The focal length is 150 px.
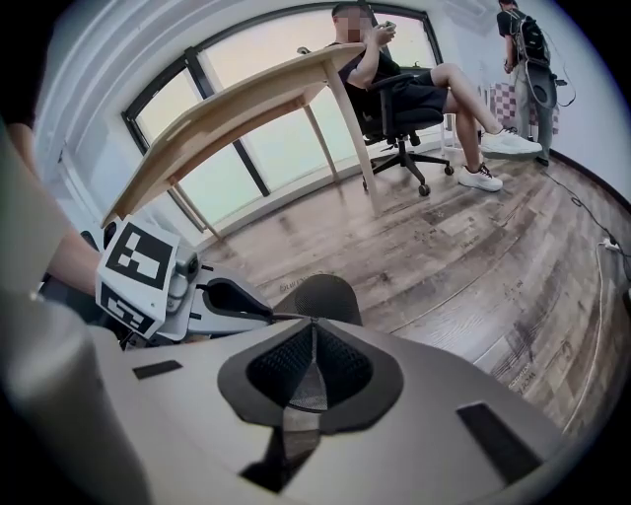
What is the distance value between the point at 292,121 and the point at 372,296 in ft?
5.03

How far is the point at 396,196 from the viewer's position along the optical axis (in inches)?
32.09

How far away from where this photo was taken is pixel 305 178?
139.5cm

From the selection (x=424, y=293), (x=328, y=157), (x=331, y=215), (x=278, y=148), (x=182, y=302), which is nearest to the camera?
(x=182, y=302)

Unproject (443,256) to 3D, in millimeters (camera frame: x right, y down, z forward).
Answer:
(474, 36, 465)

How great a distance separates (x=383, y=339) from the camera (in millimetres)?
71

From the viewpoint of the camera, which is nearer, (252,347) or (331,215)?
(252,347)

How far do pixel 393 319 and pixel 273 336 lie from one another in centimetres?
45.0

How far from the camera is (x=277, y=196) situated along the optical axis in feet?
4.26

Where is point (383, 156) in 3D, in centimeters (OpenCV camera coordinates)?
(52.7, -73.6, 103.6)

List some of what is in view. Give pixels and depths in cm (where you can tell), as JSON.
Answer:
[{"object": "pale wooden table", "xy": [228, 117]}, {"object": "seated person", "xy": [394, 69]}, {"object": "black swivel chair", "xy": [394, 123], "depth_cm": 60.3}]

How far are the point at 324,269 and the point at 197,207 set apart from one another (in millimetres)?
1646

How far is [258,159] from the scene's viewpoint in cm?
127.4

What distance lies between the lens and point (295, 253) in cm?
77.6

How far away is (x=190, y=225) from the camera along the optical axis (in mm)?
1363

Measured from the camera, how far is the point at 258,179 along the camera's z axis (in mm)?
1351

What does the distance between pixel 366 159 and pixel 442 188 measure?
58.0 cm

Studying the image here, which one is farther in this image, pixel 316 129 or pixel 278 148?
pixel 278 148
